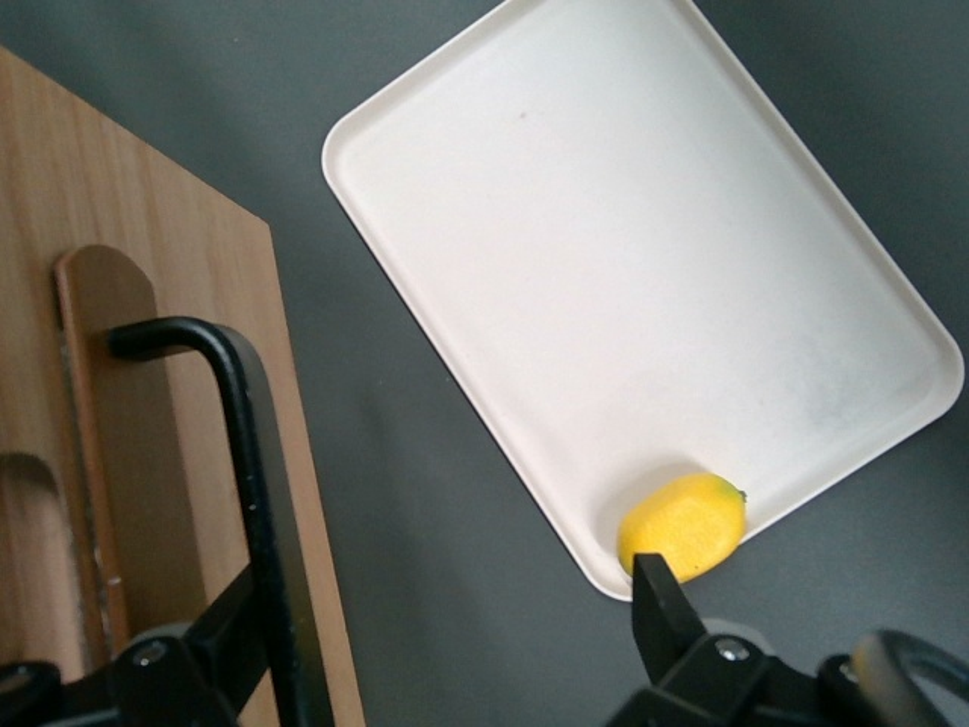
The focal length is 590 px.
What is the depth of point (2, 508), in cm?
12.2
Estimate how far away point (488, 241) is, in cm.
39.9
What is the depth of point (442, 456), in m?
0.398
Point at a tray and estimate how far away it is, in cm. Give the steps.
Location: (654, 296)
Opposite edges: (459, 381), (807, 153)
Span in the image = sqrt((807 - 459)^2 + (381 - 153)^2) = 416 px
Physical span: about 27.0 cm
Distance = focal length * physical span / span in the image = 590 * 27.0 / 416 = 38.3 cm
